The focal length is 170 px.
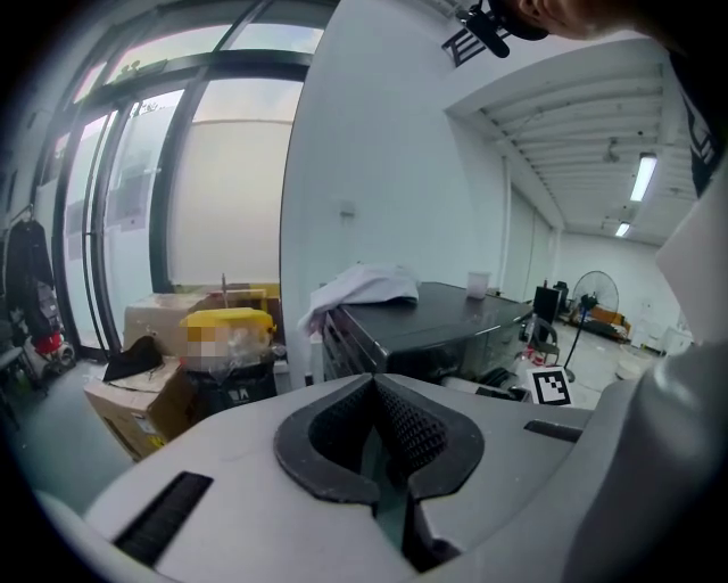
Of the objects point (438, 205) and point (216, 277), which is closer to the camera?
point (216, 277)

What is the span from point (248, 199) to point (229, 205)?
0.474ft

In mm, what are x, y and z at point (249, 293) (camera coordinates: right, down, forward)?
(-894, 22, 1148)

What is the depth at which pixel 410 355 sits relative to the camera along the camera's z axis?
8.24 inches

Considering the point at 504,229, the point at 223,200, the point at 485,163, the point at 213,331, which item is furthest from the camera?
the point at 504,229

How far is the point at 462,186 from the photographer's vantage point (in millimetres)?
1288

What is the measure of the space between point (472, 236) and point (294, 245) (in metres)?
1.541

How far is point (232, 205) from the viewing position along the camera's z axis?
94.2cm

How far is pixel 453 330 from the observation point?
0.271 meters

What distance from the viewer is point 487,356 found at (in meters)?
0.297

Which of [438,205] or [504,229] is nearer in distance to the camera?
[438,205]

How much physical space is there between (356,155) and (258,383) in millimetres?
1314

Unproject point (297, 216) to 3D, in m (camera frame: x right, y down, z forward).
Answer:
(-0.391, -0.405, 0.868)

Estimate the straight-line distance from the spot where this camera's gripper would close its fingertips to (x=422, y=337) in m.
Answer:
0.154

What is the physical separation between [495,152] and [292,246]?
2.405 metres

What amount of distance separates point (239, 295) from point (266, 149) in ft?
3.595

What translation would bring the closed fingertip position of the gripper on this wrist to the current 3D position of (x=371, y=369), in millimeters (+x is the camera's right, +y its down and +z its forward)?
(-4, 62, 128)

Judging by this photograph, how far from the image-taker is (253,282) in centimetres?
113.4

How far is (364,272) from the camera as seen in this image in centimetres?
42.8

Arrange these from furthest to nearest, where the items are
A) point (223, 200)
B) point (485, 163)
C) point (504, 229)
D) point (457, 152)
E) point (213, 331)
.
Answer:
1. point (504, 229)
2. point (485, 163)
3. point (457, 152)
4. point (223, 200)
5. point (213, 331)

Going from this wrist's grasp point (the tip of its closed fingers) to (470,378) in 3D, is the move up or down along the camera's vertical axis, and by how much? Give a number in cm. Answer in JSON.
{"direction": "down", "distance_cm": 11.7}

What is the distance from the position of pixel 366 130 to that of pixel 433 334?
4.161 ft

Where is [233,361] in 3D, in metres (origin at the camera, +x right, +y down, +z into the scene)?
(-0.518, 0.274, 0.536)

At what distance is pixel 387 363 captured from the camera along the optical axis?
20.0cm

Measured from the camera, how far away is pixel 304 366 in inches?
42.34

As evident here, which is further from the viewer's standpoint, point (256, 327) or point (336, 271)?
point (336, 271)

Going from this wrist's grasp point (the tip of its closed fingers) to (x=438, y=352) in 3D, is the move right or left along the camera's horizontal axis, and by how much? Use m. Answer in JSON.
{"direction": "right", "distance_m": 0.091}
